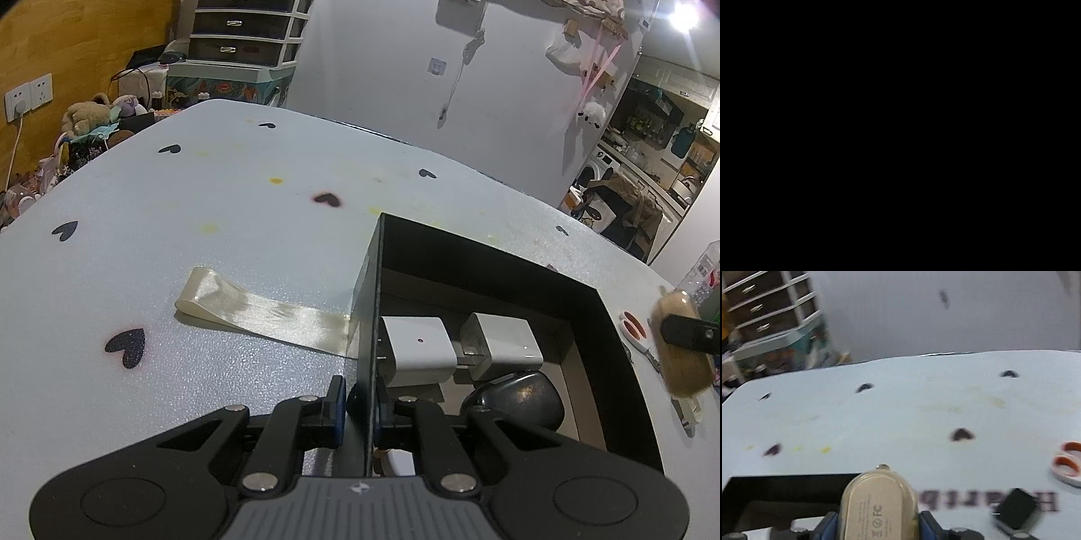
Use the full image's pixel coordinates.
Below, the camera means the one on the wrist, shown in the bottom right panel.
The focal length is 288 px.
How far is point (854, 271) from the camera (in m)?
1.041
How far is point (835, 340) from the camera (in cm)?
128.2
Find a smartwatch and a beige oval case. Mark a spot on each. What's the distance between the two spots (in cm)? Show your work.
Smartwatch: at (1015, 509), depth ≈ 24.6 cm
Beige oval case: at (875, 530), depth ≈ 12.4 cm
Difference across the image ≈ 13.2 cm
Depth difference = 24.6 - 12.4 = 12.2 cm
Distance = √(difference across the image² + depth difference²) = √(13.2² + 12.2²) = 18.0 cm
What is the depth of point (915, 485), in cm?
31.8
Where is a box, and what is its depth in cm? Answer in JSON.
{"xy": [782, 492], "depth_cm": 29.9}
